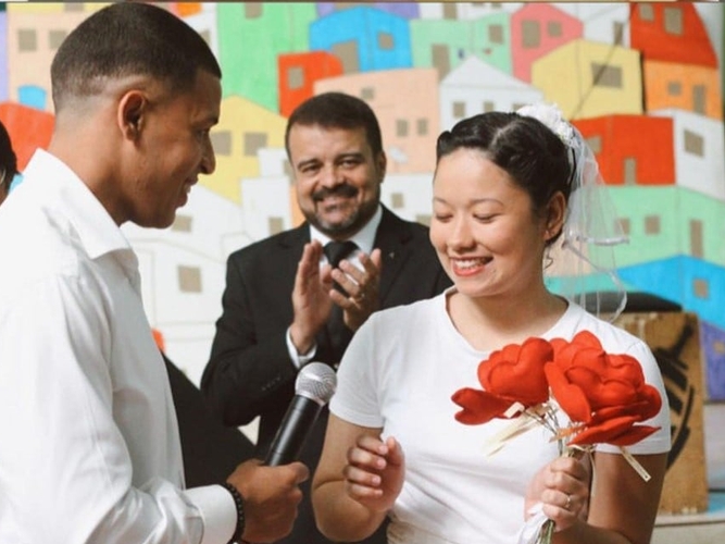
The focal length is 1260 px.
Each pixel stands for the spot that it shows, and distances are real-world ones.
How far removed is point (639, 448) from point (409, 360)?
0.41 m

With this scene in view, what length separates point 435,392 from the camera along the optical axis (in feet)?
6.83

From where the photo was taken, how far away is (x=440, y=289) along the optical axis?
9.66 feet

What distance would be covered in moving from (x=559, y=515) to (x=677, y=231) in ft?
15.3

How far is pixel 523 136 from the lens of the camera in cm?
209

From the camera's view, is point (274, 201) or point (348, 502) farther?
point (274, 201)

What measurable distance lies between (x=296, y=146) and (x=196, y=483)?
3.28 feet

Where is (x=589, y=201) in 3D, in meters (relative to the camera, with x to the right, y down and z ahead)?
(0.40, -0.12, 2.21)

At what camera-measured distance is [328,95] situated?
9.97 feet

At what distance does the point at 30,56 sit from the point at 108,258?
420 centimetres

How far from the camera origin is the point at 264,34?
5.68 metres

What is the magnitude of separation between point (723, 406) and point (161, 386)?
4968mm

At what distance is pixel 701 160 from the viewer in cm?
621

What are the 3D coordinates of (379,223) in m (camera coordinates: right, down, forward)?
(0.04, -0.12, 3.04)

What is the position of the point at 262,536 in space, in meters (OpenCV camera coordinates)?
(-0.13, 0.34, 1.63)

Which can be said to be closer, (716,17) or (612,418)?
(612,418)

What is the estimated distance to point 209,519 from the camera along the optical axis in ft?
4.99

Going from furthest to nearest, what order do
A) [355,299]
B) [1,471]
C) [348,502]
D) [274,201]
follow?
[274,201]
[355,299]
[348,502]
[1,471]

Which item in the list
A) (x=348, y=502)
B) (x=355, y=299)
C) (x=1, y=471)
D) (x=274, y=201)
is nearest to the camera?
(x=1, y=471)

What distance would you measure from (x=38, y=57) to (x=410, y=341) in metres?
3.75

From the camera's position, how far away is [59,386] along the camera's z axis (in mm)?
1377

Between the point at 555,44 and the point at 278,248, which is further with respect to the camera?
the point at 555,44

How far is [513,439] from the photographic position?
190cm
